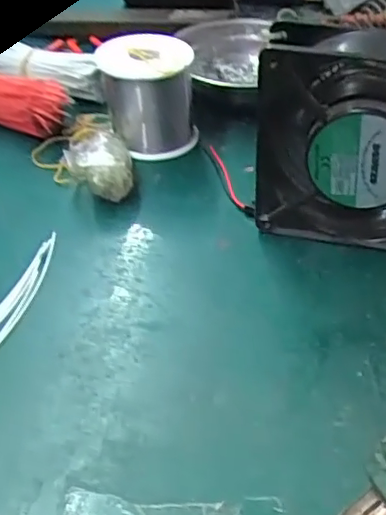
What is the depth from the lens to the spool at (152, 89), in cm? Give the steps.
Opposite edges: (146, 33), (146, 161)
Actual span across the view ≈ 9.2 cm
Apparent span = 161 - 33 = 128 px
Focal length ≈ 590 px
Distance from the camera = focal length × actual span / apparent span = 590 × 9.2 / 128 = 42.4 cm
